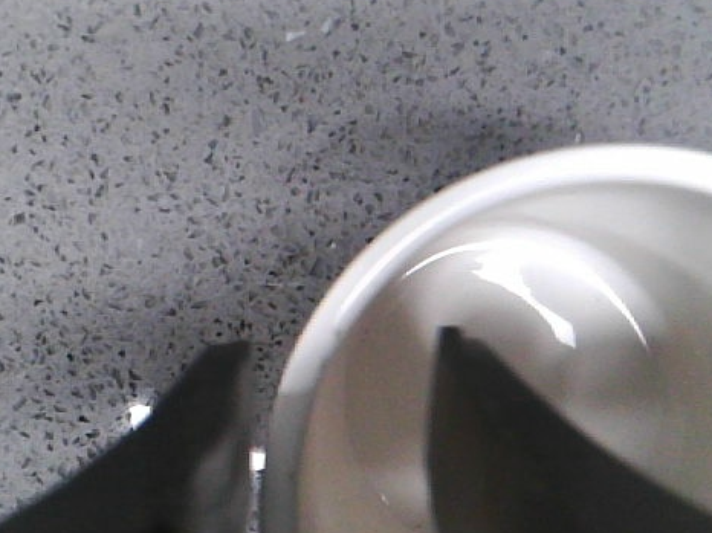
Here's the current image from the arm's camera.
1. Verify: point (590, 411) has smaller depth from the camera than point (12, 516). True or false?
false
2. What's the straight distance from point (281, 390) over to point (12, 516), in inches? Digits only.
1.3
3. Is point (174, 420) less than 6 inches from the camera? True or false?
true
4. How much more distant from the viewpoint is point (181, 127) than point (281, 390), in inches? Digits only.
3.3
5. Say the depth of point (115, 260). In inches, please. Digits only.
7.1
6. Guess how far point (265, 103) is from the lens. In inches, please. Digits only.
7.1
